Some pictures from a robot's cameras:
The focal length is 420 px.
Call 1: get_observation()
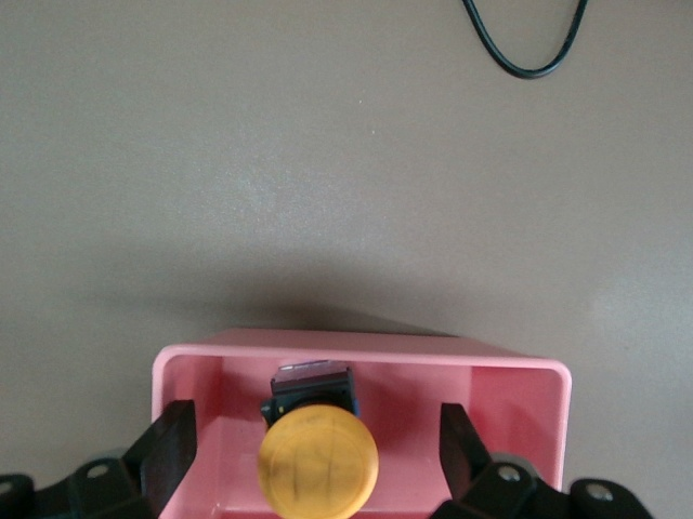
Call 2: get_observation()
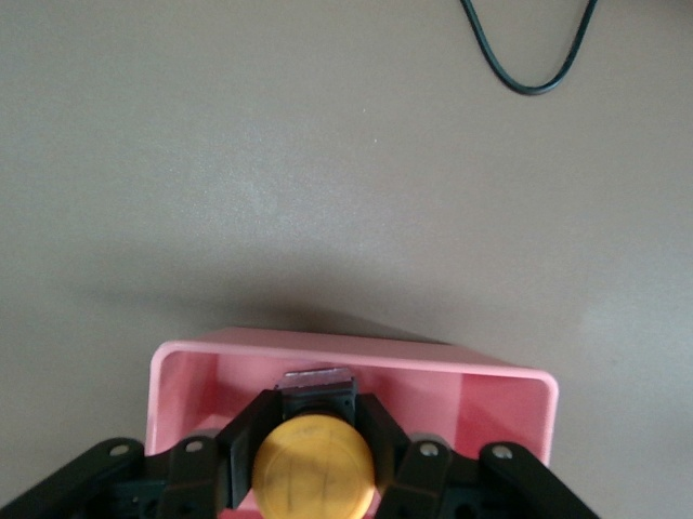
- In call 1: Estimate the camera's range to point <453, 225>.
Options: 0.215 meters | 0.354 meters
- 0.215 meters
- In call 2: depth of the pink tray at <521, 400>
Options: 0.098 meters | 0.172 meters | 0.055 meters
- 0.172 meters
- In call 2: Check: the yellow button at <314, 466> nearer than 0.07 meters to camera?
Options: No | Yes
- No
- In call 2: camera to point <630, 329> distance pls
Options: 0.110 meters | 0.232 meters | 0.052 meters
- 0.232 meters
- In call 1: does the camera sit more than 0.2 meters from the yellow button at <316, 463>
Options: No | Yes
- No
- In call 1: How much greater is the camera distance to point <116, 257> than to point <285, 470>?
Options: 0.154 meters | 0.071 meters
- 0.071 meters
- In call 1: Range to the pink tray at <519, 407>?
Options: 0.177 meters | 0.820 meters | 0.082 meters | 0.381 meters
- 0.177 meters
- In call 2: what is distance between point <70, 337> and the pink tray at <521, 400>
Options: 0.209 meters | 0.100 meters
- 0.209 meters
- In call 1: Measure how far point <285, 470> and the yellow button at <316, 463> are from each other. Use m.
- 0.010 meters
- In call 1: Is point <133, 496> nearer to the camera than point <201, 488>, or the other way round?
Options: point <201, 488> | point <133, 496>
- point <133, 496>
